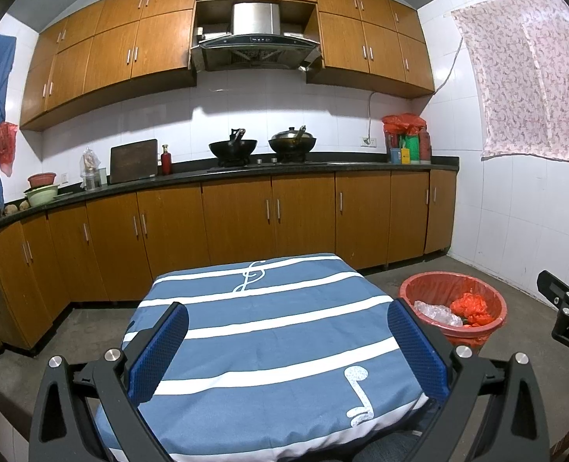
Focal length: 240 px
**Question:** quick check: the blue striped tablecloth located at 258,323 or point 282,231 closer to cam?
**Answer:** the blue striped tablecloth located at 258,323

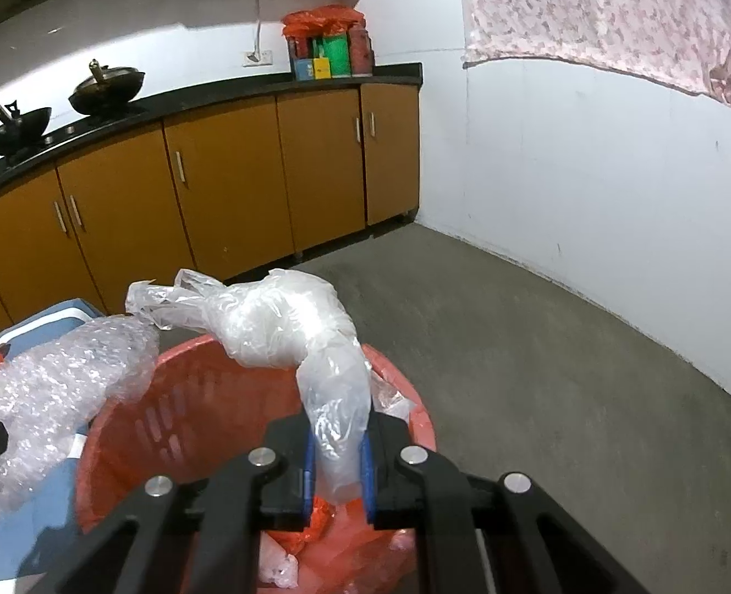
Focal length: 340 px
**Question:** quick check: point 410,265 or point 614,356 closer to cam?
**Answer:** point 614,356

